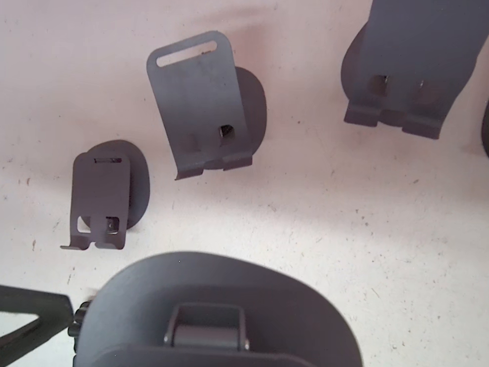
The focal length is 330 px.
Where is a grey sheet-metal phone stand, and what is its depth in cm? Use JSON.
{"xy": [408, 65], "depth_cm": 20.1}
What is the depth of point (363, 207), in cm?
25.3
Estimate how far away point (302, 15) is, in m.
0.275
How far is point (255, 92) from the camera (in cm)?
28.4
